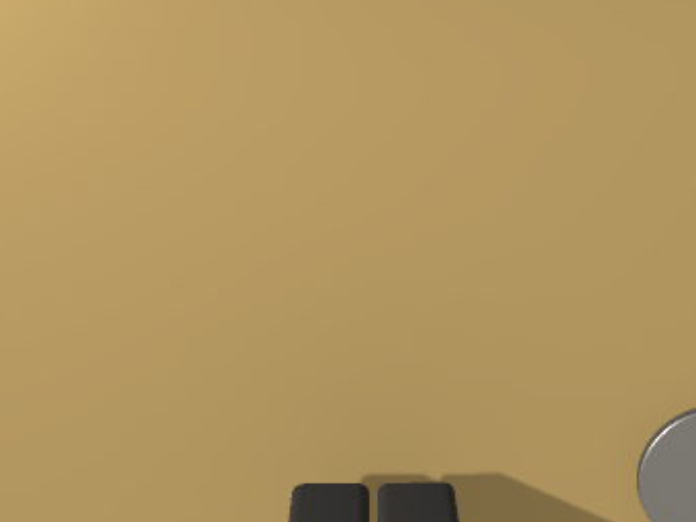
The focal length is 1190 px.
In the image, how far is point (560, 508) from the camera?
0.183 meters

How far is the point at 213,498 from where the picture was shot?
0.185 metres

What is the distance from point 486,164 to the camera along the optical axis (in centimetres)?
16.8

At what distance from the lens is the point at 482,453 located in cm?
18.1

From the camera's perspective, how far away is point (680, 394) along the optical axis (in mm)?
177

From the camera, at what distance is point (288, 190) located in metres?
0.170
